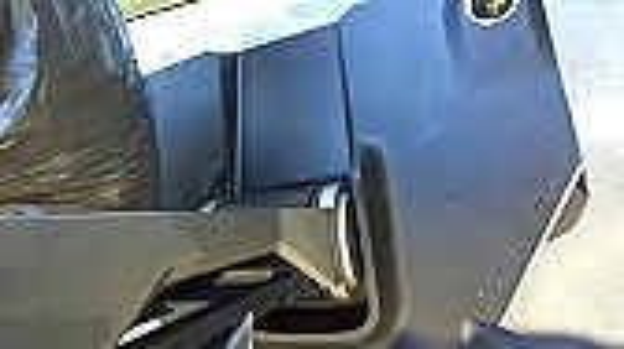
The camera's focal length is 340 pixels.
Prompt: For this image, is the camera closer to point (458, 235) or not, when compared with point (299, 142)?
Response: yep

Prompt: I'd like the distance from the camera to point (165, 72). Use m.
Response: approx. 0.559 m

Prompt: Distance of point (165, 72) relative to point (295, 217)? Use m.
Response: approx. 0.413 m

Prompt: Give me the range from the camera to point (128, 298). Use m.
Response: approx. 0.152 m

Prompt: How much distance lies between point (458, 235) and point (481, 250), point to point? Use m.
Response: approx. 0.026 m

Prompt: the camera and point (295, 217) less than 0.2 m apart?
Response: nope

Prompt: please estimate depth for point (384, 302)
Use m.
Response: approx. 0.371 m

